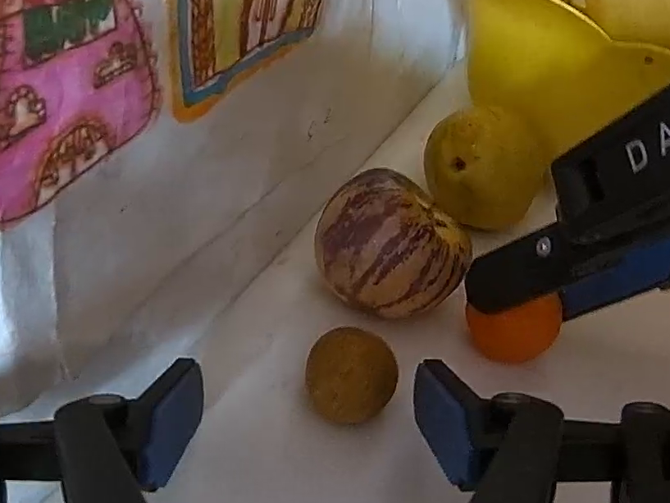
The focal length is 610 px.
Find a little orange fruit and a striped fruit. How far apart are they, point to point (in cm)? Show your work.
Little orange fruit: pixel (516, 331), depth ≈ 18.0 cm
Striped fruit: pixel (390, 244), depth ≈ 18.5 cm
Difference in the image plane ≈ 4.8 cm
Depth difference = 18.5 − 18.0 = 0.5 cm
Distance = √(difference in the image plane² + depth difference²) = √(4.8² + 0.5²) = 4.8 cm
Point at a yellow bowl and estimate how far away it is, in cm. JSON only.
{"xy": [540, 58], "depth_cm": 25.1}
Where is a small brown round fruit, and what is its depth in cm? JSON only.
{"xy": [352, 376], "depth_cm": 16.1}
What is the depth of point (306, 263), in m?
0.224
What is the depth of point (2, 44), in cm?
8.1
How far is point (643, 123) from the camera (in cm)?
10.2
